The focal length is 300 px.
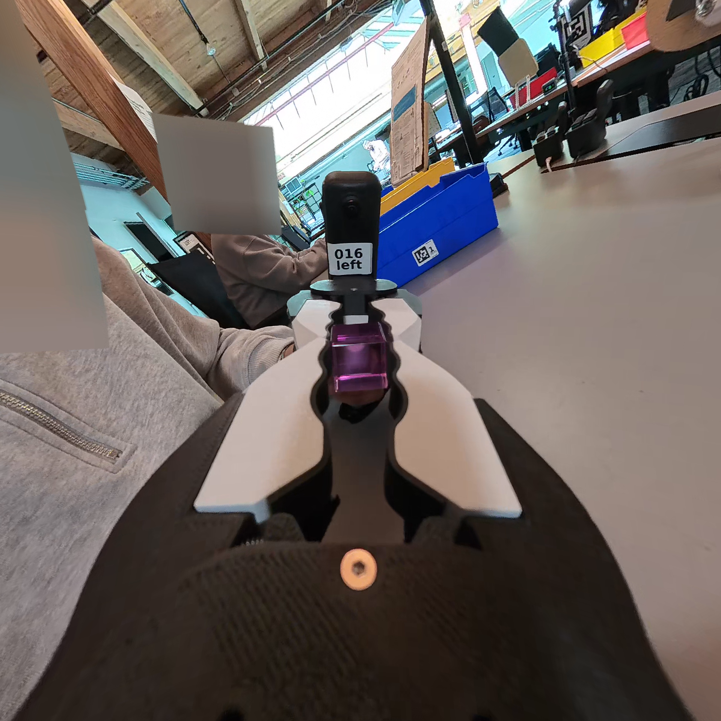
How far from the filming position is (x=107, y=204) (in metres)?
4.522

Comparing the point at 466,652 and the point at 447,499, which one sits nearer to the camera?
the point at 466,652

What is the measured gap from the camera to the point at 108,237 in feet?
13.700

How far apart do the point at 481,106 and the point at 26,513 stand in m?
6.104

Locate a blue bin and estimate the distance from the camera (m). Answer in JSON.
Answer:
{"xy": [437, 234], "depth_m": 0.512}

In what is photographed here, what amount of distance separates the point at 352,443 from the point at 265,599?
23.9cm

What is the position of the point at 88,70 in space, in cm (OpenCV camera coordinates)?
(-128.7, -137.1, 142.9)

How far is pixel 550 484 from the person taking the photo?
70 millimetres

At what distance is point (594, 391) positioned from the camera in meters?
0.193

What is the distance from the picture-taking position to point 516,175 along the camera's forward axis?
735 millimetres

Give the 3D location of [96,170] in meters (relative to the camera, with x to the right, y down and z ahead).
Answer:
(-3.632, -2.615, 4.159)

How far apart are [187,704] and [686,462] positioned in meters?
0.203

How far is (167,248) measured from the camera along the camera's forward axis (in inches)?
195.34

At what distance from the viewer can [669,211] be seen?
298 mm

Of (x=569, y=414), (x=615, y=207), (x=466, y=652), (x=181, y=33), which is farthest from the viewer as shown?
(x=181, y=33)

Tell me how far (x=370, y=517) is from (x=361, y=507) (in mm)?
13

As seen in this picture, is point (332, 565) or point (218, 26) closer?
point (332, 565)

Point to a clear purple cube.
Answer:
(359, 362)

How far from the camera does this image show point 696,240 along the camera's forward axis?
0.249 meters
